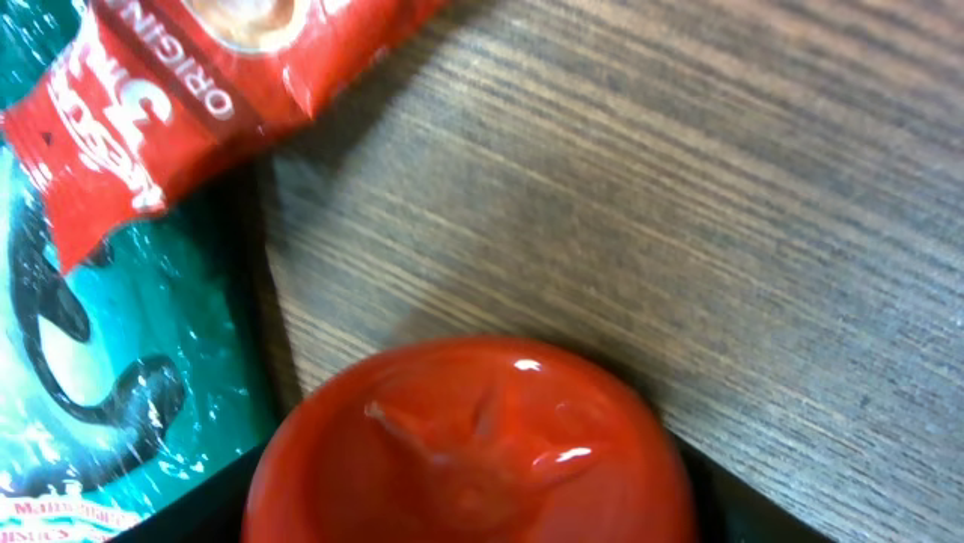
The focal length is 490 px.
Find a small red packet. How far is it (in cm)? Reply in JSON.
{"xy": [186, 80], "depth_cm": 7.2}
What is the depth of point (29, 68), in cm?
8.5
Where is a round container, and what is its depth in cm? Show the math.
Pixel: (473, 439)
Edge pixels: (273, 440), (669, 440)
Apparent size = 669 - 273 = 396 px
Physical size ≈ 6.1 cm
Distance from the camera = focal length * physical size / apparent size = 490 * 6.1 / 396 = 7.5 cm
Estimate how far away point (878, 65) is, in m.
0.07
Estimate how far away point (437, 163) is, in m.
0.09
